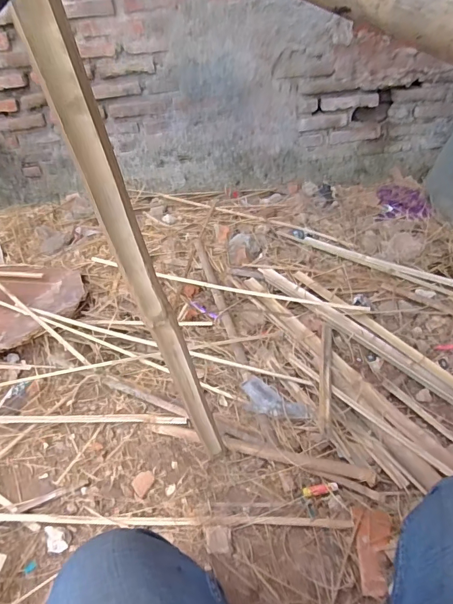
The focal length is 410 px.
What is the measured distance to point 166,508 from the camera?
0.873 meters

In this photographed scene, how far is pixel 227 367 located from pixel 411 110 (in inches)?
49.48

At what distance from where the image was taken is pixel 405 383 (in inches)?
41.86

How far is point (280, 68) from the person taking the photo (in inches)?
58.28

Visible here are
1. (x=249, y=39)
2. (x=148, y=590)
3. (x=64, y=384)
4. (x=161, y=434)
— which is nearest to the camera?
(x=148, y=590)

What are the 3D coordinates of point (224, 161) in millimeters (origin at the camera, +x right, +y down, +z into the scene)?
(-7, -576, 1705)

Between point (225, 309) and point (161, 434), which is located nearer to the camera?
point (161, 434)

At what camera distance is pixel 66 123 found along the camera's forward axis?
1.207 feet

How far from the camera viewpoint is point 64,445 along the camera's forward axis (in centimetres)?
101.1

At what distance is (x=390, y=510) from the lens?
0.832 m

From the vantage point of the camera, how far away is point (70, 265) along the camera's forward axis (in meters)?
1.438

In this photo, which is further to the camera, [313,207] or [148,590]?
[313,207]

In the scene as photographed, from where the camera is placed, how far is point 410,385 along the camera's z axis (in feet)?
3.467

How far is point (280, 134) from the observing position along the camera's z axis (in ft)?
5.334

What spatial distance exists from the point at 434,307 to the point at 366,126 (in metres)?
0.836

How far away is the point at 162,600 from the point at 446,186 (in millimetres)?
1624

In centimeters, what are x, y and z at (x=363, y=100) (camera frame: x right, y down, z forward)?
(51.2, -75.1, 154.4)

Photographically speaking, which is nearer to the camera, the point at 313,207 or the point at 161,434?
the point at 161,434

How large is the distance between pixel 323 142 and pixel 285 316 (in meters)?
0.836

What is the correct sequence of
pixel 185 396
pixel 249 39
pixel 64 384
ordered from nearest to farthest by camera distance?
pixel 185 396
pixel 64 384
pixel 249 39

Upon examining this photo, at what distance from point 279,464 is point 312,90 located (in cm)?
133.2

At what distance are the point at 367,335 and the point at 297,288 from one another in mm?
262

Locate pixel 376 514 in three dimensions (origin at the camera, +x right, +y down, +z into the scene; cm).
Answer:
(29.9, 42.4, 81.5)
